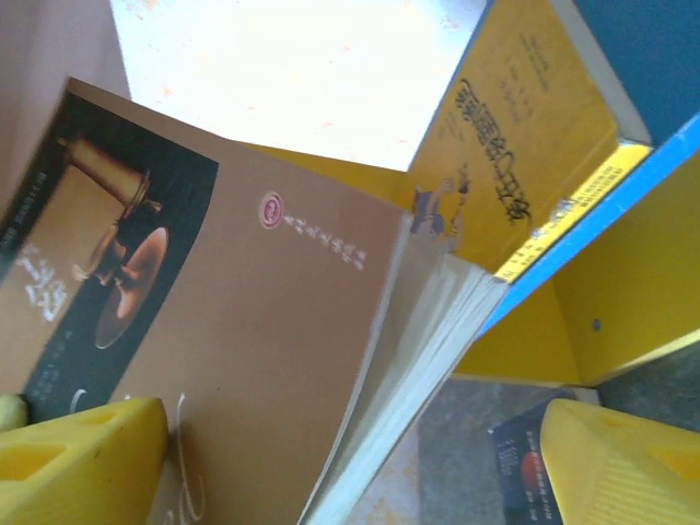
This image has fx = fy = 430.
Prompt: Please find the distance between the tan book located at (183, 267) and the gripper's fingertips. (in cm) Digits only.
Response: 5.5

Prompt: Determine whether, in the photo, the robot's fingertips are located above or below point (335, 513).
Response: above

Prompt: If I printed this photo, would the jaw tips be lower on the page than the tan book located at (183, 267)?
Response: yes

